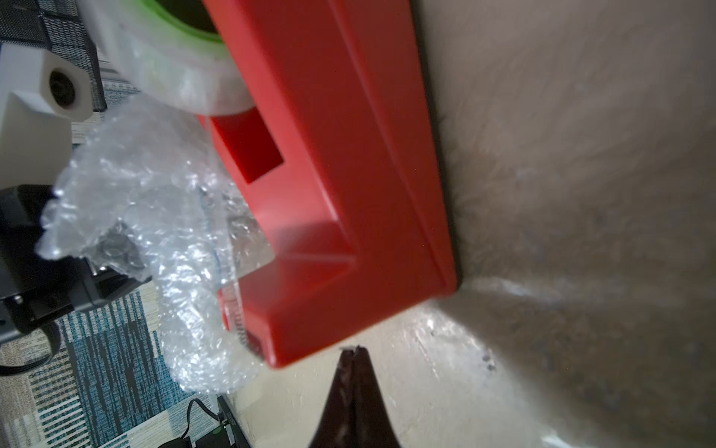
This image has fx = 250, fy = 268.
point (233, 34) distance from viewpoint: 6.1 centimeters.
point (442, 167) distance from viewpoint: 8.9 centimeters.
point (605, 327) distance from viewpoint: 6.5 centimeters.
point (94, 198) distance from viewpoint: 9.6 centimeters.
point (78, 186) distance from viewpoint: 9.3 centimeters.
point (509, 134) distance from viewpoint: 7.1 centimeters.
